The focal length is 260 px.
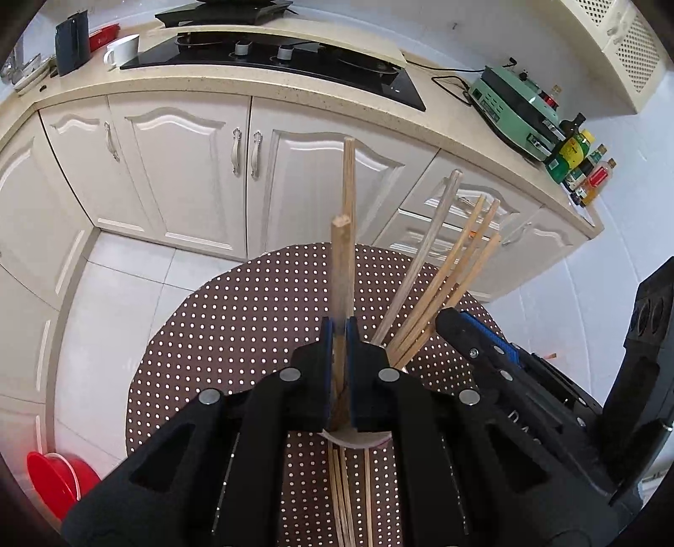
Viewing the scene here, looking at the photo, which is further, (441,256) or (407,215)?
(441,256)

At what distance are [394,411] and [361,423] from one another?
0.033 ft

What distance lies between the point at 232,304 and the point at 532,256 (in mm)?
1005

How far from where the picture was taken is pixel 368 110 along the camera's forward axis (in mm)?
412

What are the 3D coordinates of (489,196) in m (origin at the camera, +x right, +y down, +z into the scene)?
(0.389, -0.166, 0.574)

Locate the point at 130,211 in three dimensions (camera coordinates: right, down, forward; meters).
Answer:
(-0.738, -0.175, 0.694)

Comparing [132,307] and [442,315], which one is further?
[132,307]

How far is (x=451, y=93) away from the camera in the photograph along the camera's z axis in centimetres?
63.4

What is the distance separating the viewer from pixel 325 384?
0.08m

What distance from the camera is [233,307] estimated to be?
0.27 m

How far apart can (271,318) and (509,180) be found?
59.9 centimetres

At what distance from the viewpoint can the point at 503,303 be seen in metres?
1.09

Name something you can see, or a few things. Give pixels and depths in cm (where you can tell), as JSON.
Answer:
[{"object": "black hob", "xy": [274, 55], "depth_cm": 42.3}, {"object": "red basin", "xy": [55, 475]}, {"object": "green appliance", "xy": [518, 105], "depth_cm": 47.4}]

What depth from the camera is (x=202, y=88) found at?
35.8cm

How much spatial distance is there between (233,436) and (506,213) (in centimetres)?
77.9

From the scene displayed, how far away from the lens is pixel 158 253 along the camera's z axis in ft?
2.96

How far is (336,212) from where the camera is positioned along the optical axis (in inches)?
26.87
